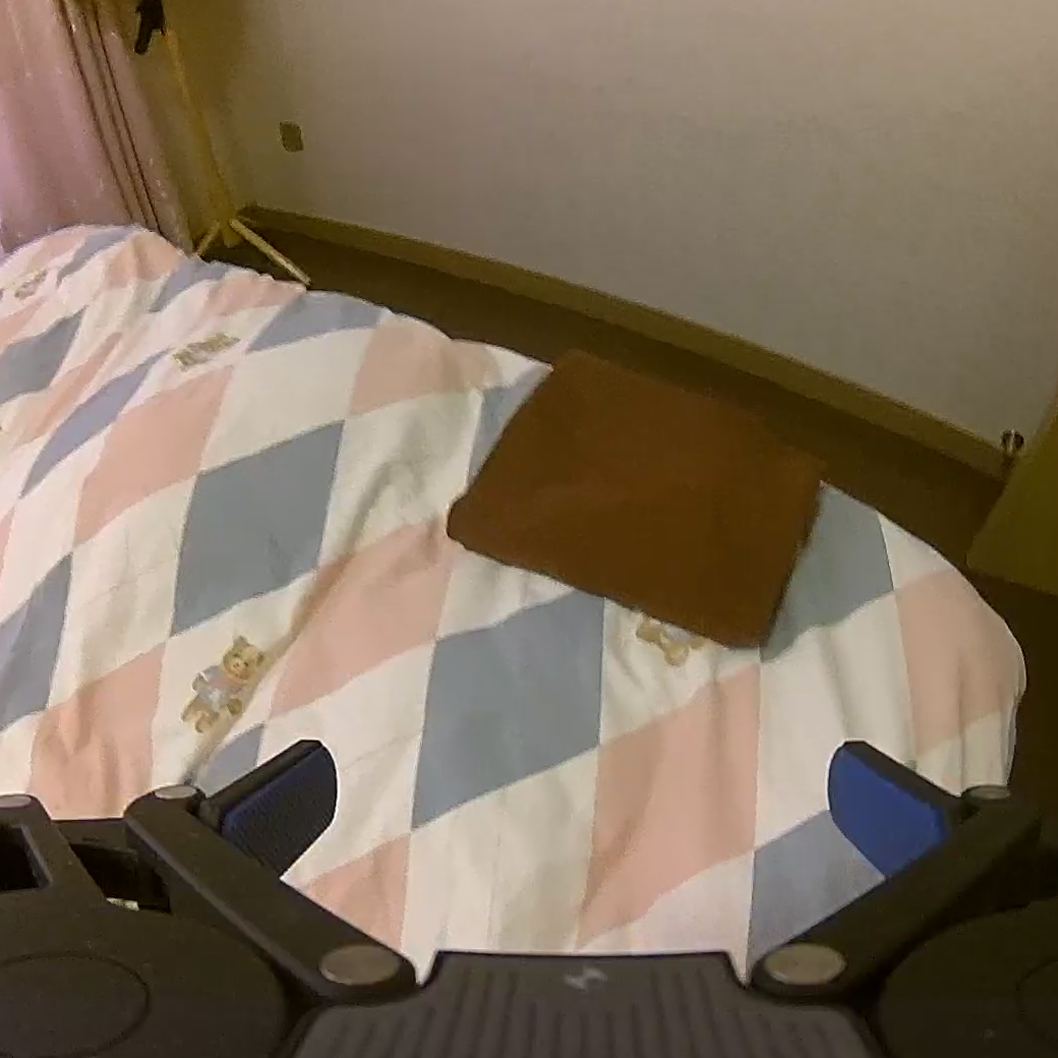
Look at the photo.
Prompt: Exceeds 500 mm in width: the brown garment seen at [625, 485]?
Response: No.

Prompt: what depth is the brown garment seen at [625, 485] at
Give it in millimetres. Roughly is fine.
Response: 608

Prompt: What's the range from the camera to the patchwork quilt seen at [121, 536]? Give it in millimetres. Roughly is fine.
Response: 570

